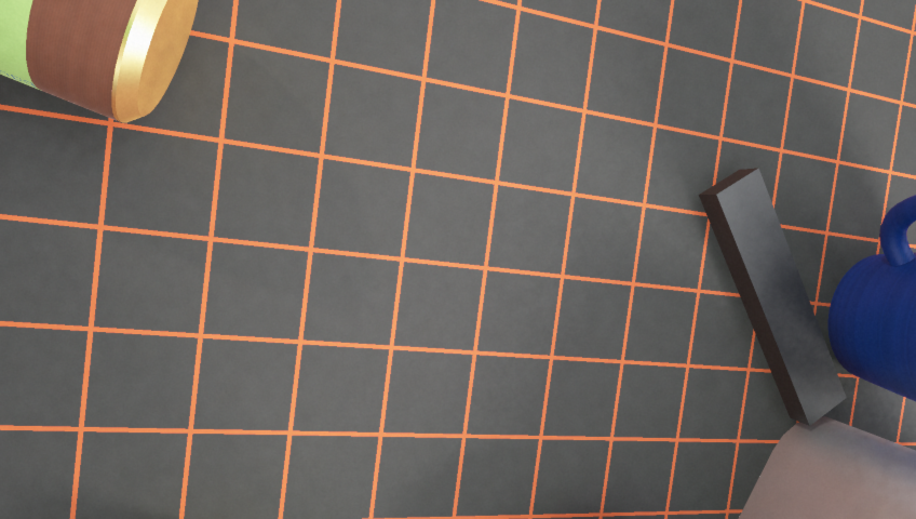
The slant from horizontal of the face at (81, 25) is 19 degrees.
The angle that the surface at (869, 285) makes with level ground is 83 degrees.
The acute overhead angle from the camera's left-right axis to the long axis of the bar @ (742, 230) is 62 degrees.
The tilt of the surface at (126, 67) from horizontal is 53 degrees.
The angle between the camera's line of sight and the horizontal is 72 degrees.
